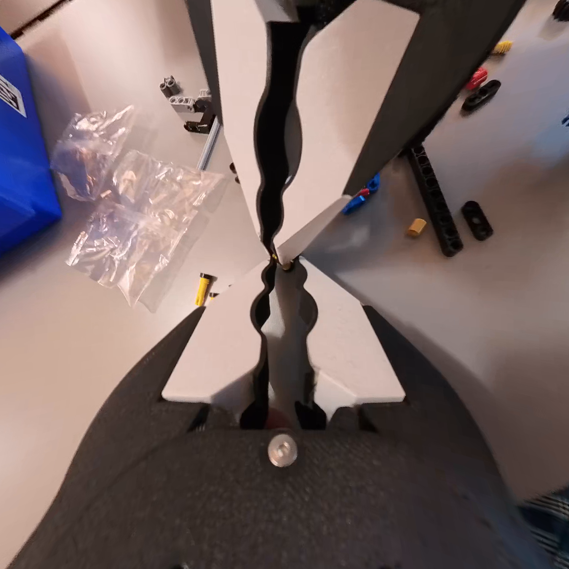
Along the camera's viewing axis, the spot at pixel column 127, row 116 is 208 mm out.
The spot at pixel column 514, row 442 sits 112 mm from the camera.
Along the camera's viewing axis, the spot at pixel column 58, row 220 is 209 mm out.
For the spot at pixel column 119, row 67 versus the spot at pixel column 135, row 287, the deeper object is the spot at pixel column 119, row 67.
